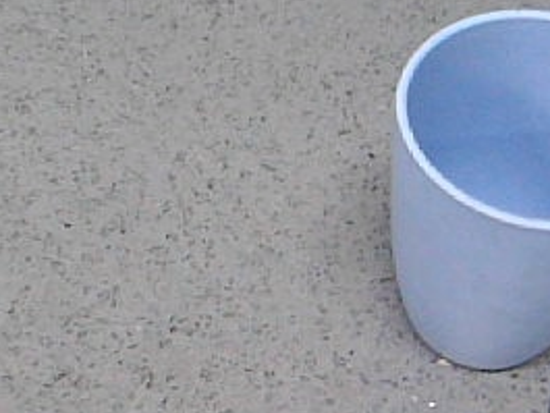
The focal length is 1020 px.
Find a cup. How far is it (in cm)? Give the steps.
Pixel: (542, 135)
Edges: (536, 353), (547, 13)
Size in pixels = √((547 - 536)² + (353 - 13)²) = 340 px
True size ≈ 10.7 cm
Distance from the camera = focal length · true size / size in pixels = 1020 · 10.7 / 340 = 32.1 cm
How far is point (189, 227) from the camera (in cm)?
38.1
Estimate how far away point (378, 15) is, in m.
0.45
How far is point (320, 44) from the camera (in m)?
0.44
